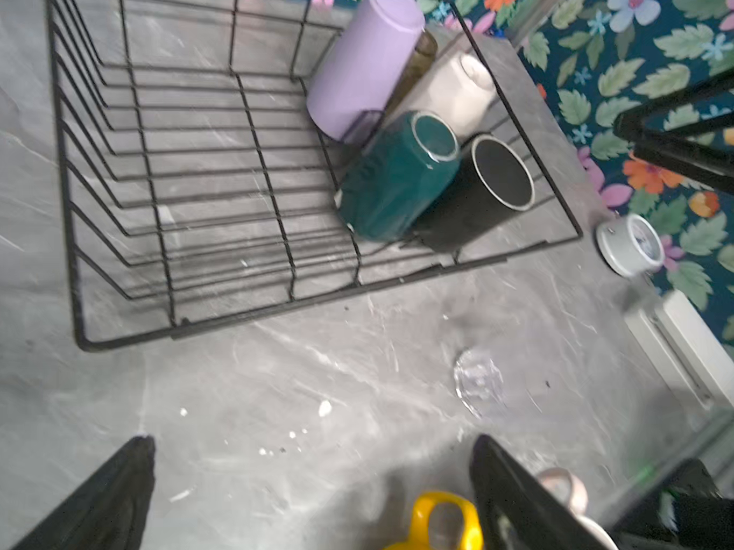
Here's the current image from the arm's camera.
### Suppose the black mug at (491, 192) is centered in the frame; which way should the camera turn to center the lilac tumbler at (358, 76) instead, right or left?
left

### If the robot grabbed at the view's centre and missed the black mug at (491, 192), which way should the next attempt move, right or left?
right

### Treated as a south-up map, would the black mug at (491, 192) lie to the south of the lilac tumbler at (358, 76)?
no

